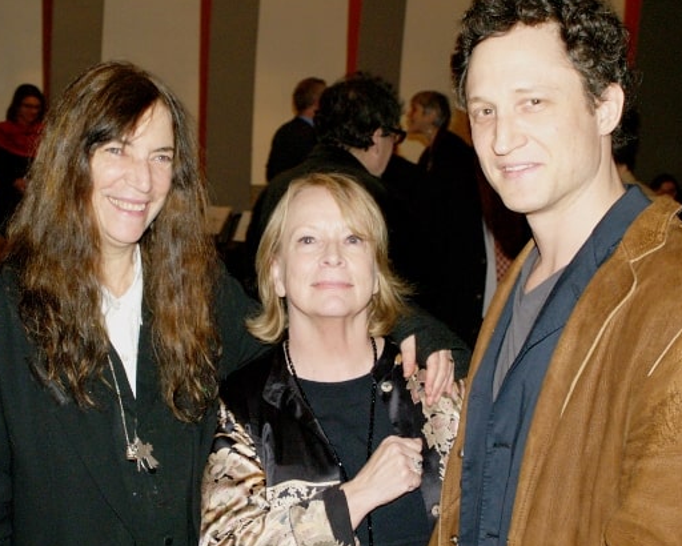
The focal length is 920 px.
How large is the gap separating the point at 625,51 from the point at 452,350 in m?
0.83

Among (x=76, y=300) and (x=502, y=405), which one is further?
(x=76, y=300)

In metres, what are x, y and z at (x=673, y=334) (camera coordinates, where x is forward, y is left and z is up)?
(1.29, -0.46, -0.09)

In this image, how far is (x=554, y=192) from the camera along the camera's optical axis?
1.56 m

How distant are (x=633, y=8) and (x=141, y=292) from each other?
11010mm

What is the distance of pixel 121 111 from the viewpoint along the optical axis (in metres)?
1.98

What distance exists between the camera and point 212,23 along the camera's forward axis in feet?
38.3

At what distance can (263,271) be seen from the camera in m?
2.24

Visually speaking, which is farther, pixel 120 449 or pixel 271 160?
pixel 271 160

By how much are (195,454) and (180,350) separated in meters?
0.24

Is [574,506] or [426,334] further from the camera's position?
[426,334]

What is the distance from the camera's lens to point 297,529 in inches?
72.6

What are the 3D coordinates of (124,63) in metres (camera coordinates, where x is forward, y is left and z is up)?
(2.07, 0.49, 0.47)

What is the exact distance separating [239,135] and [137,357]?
32.6 feet

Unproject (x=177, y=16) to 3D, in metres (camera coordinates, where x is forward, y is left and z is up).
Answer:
(11.65, 2.06, 3.23)

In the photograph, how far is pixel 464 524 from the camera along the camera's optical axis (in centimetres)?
173

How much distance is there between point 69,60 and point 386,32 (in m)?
4.02

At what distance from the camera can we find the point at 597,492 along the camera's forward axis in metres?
1.39

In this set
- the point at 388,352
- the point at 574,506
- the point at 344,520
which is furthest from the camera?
the point at 388,352

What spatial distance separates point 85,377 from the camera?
195 centimetres

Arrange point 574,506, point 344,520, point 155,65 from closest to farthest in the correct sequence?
point 574,506
point 344,520
point 155,65

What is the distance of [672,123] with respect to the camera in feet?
39.5

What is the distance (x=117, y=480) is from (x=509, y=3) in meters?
1.23
